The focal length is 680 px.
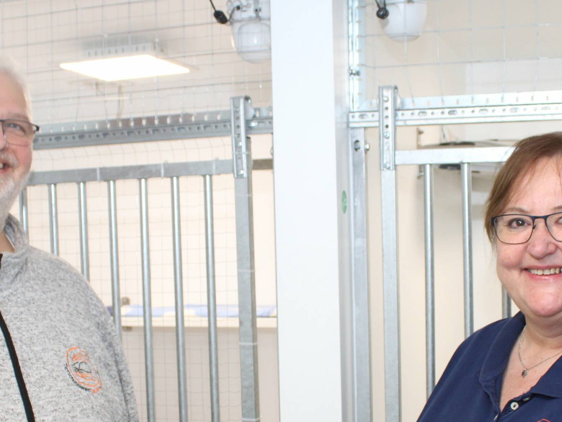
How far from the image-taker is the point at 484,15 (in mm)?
4312

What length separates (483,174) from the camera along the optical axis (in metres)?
5.11

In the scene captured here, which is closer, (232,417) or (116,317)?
(116,317)

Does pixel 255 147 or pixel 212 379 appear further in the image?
pixel 255 147

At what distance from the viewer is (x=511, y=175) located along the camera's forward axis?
54.1 inches

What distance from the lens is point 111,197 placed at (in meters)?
2.37

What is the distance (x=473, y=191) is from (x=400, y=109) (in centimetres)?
383

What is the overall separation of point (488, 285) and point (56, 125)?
3.92 metres

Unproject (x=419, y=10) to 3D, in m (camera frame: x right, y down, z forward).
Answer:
(0.45, -0.64, 2.21)

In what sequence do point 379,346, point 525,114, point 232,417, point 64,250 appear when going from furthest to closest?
point 64,250
point 232,417
point 379,346
point 525,114

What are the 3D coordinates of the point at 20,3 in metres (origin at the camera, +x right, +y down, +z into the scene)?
(-1.23, -0.98, 3.18)

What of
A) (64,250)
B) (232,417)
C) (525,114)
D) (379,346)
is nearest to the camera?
(525,114)

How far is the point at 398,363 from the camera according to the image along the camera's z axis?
86.3 inches

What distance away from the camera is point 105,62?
377 cm

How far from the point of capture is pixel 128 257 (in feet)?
18.2

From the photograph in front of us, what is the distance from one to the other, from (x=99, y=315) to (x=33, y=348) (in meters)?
0.27

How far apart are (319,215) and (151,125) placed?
68 cm

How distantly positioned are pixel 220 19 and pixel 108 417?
1327 millimetres

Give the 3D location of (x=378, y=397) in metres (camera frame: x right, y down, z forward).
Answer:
(0.54, 1.04, 3.87)

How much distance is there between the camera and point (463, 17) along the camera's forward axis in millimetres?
4182

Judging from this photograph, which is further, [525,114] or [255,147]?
[255,147]

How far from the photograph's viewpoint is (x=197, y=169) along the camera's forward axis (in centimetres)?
229

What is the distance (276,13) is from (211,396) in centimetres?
130
